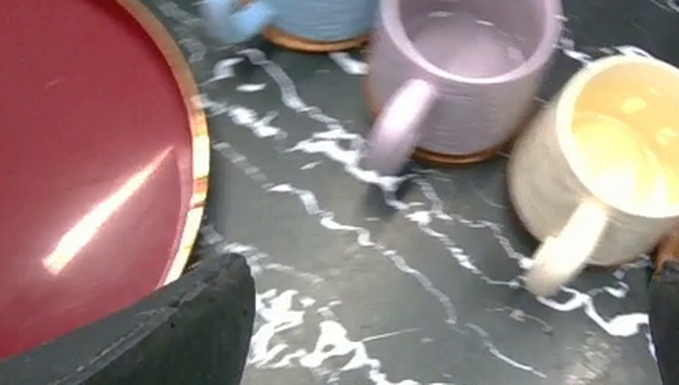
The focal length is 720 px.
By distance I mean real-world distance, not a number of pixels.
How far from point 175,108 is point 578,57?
0.260 metres

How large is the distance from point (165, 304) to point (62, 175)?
0.347 m

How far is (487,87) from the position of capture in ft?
1.169

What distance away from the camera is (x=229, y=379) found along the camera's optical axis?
14.2 cm

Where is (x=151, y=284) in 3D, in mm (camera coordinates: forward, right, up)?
(418, -101, -51)

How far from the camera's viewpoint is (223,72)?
1.516 feet

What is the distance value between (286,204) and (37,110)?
0.508 feet

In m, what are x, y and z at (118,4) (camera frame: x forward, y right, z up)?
(0.450, -0.128, 0.112)

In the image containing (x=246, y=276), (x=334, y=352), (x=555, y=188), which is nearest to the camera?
(x=246, y=276)

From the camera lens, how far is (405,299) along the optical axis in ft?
1.375

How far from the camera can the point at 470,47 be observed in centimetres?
44.5

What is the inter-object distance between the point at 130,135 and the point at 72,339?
353 millimetres

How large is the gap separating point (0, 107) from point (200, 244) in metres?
0.143

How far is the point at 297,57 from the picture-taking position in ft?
1.526

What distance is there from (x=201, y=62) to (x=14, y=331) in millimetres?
184

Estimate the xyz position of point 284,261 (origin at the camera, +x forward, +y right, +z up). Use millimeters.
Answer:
(426, -30, -40)

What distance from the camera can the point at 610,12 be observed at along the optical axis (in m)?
0.476

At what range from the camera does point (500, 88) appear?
0.358 meters

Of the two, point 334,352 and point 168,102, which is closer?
point 334,352

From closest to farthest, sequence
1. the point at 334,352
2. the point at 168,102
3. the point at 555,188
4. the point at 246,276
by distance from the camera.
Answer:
the point at 246,276
the point at 555,188
the point at 334,352
the point at 168,102

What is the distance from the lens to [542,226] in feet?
1.299

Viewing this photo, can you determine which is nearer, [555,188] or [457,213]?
[555,188]
